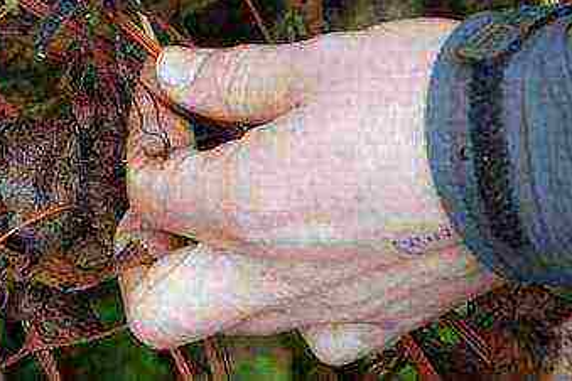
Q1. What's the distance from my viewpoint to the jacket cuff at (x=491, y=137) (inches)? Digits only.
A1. 24

